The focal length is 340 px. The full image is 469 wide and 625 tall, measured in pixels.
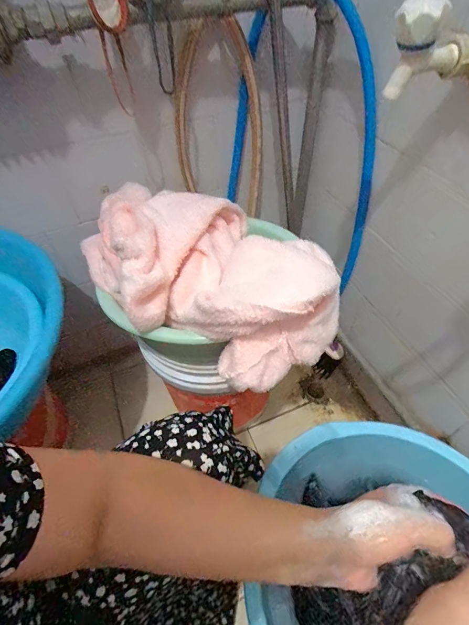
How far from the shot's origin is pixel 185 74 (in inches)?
21.53

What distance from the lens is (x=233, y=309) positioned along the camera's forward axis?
37.9cm

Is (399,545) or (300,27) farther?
(300,27)

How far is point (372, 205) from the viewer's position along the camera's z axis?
61.7 centimetres

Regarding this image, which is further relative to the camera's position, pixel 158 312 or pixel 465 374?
pixel 465 374

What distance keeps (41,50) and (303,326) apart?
1.669 ft

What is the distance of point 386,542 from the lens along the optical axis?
0.886 feet

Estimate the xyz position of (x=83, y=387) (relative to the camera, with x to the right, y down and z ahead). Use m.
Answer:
(-0.373, 0.185, 0.839)

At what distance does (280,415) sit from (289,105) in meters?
0.711

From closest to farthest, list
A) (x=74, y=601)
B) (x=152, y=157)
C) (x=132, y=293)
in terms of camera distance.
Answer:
(x=74, y=601) < (x=132, y=293) < (x=152, y=157)

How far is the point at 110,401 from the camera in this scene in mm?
869

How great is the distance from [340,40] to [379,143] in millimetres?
191

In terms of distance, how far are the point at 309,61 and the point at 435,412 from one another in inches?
26.73

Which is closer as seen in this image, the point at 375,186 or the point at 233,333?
the point at 233,333

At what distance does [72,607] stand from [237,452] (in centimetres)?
20.1

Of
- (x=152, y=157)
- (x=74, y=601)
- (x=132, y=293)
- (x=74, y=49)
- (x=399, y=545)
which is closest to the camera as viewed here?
(x=399, y=545)

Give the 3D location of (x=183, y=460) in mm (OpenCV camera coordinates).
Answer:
(-52, 152, 350)

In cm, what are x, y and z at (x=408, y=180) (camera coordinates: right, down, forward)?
(27.8, -21.1, 54.4)

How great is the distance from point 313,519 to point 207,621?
0.374 m

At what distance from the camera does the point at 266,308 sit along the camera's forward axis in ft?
1.214

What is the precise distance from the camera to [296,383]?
98.5 cm

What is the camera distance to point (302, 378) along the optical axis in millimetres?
988

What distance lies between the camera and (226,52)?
0.577 m
